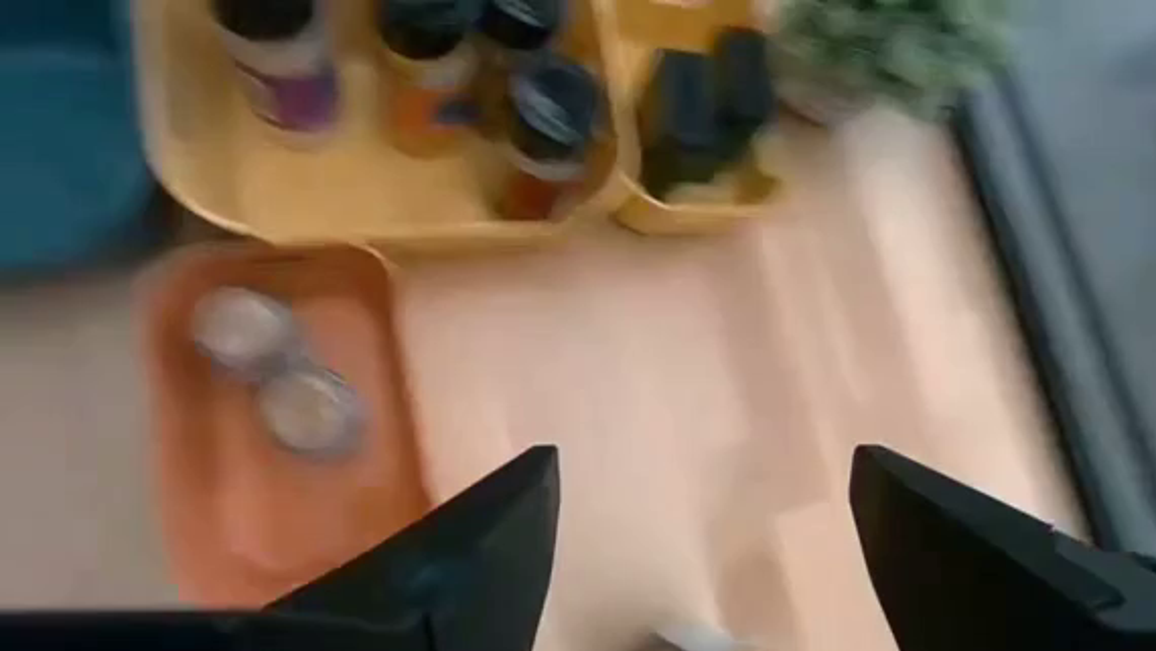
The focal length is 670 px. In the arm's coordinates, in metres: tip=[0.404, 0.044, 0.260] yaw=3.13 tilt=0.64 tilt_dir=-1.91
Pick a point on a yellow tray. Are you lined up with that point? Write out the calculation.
Yellow tray: at (345, 191)
Where the gripper would land if lowered straight down: (544, 515)
Error right in the picture ≈ -0.120 m
Error up in the picture ≈ 0.176 m
Picture right, in the arm's axes = (cos(yaw), sin(yaw)) = (cos(3.13), sin(3.13)) = (-1.000, 0.012)
Picture up, in the arm's axes = (-sin(yaw), cos(yaw)) = (-0.012, -1.000)
Move = error right × picture right + error up × picture up = -0.120 × (-1.000, 0.012) + 0.176 × (-0.012, -1.000) = (0.118, -0.177) m
Target = tip + move = (0.404, 0.044) + (0.118, -0.177) = (0.522, -0.133) m
Distance to move = √(0.118² + (-0.177)²) = 0.213 m
Lined up (within 0.02 m)? 0.213 ≥ 0.02, so no
